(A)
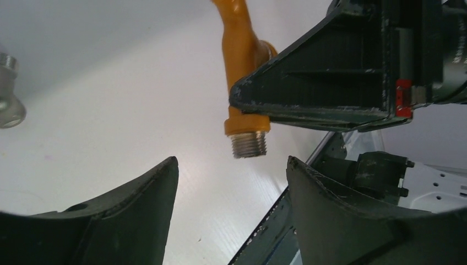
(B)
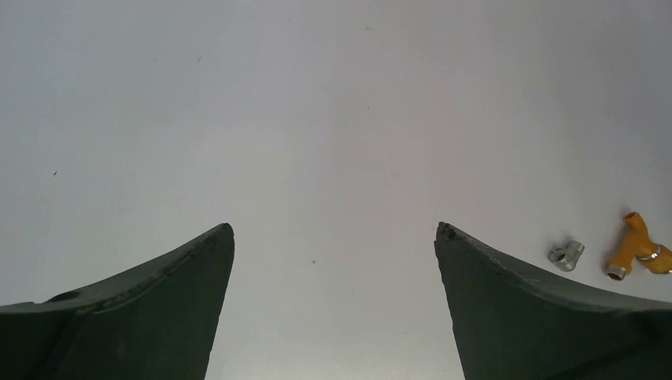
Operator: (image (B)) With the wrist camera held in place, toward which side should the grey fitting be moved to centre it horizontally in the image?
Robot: left
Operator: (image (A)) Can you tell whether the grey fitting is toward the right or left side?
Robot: left
